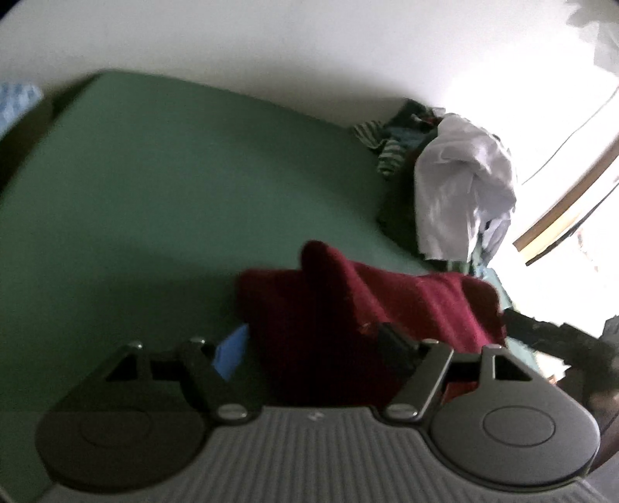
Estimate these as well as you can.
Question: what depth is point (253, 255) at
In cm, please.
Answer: 23.8 cm

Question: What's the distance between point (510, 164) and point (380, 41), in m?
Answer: 0.320 m

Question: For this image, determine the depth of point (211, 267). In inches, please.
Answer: 8.2 in

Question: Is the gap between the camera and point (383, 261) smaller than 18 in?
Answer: Yes

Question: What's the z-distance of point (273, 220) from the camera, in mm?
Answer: 277 mm

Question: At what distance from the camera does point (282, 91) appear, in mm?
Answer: 453 mm

